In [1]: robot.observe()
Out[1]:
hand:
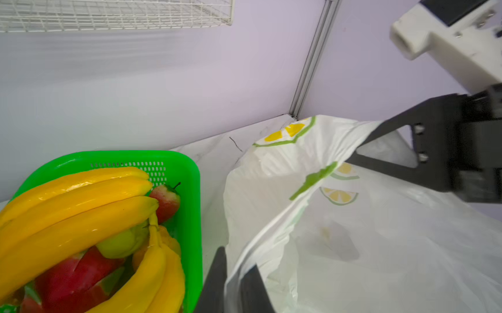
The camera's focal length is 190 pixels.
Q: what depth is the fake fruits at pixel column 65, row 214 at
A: About 0.205 meters
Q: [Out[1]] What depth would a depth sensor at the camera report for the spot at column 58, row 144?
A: About 0.358 meters
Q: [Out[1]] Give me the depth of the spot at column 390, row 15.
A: About 0.489 meters
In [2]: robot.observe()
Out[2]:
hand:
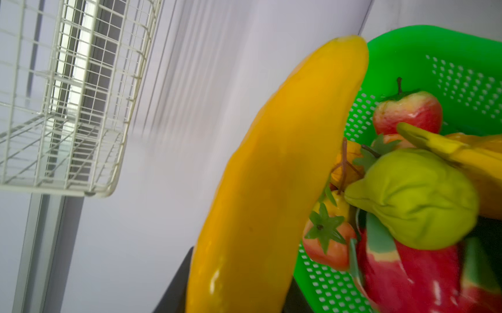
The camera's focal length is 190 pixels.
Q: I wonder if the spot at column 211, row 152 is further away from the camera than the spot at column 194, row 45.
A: Yes
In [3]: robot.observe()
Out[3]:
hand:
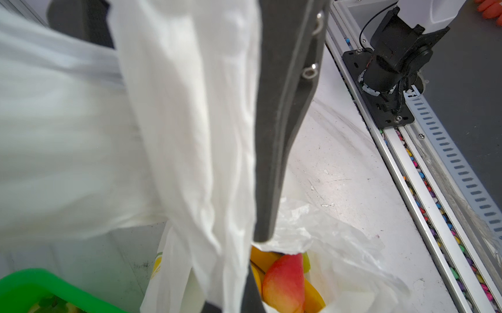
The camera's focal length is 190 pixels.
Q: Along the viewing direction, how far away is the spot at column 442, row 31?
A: About 0.302 meters
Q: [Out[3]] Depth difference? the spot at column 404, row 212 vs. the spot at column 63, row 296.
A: About 0.144 meters
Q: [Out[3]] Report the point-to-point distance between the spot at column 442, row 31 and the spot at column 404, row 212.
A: About 0.265 meters
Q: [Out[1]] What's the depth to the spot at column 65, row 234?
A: About 0.192 meters
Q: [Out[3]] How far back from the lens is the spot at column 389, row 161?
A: About 0.394 meters
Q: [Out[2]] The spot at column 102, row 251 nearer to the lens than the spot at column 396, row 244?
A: No
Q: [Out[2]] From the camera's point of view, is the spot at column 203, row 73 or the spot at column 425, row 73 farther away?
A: The spot at column 203, row 73
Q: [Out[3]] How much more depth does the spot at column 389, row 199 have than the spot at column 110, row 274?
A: About 0.060 meters
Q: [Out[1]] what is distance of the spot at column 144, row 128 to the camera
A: About 0.453 meters
